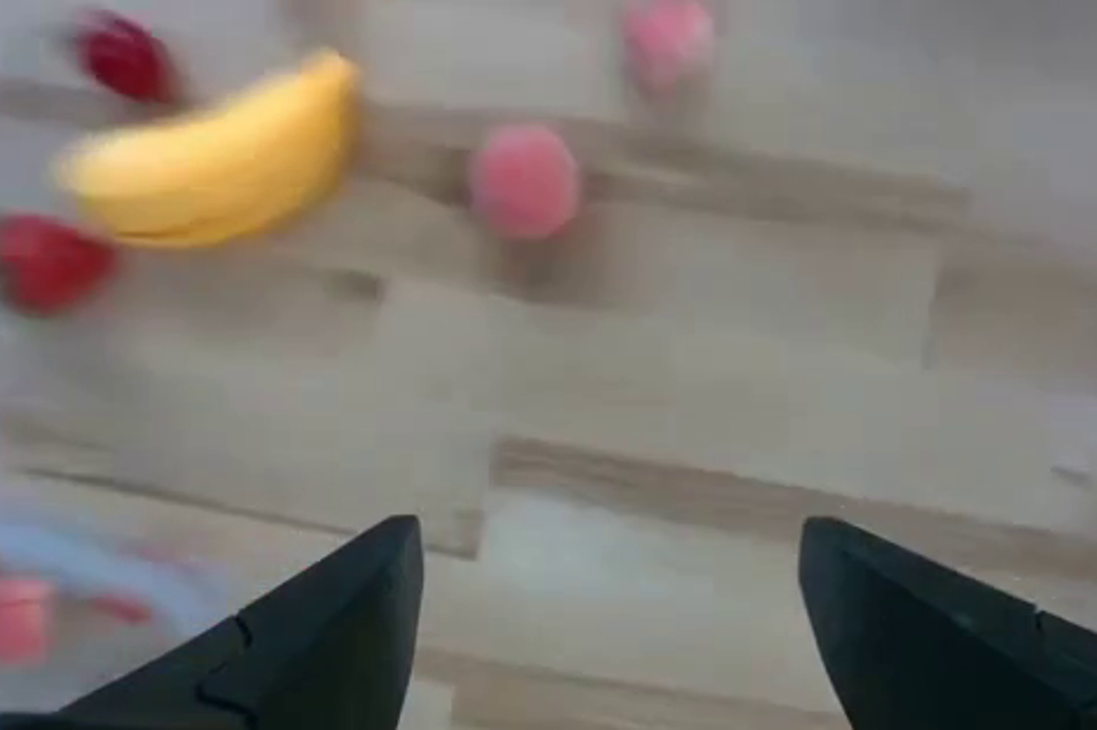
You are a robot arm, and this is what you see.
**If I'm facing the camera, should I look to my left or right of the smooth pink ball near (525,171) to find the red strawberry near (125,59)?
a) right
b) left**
a

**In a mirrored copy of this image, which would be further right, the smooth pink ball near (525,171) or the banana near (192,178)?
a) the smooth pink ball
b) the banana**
b

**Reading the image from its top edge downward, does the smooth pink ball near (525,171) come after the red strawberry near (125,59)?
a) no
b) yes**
b

